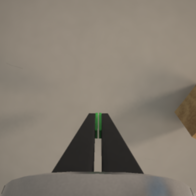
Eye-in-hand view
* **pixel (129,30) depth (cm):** 11.7
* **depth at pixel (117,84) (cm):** 14.2
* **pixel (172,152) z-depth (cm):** 20.2
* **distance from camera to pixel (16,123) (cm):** 16.1
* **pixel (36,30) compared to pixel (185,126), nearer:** pixel (36,30)
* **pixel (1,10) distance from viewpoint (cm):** 10.0
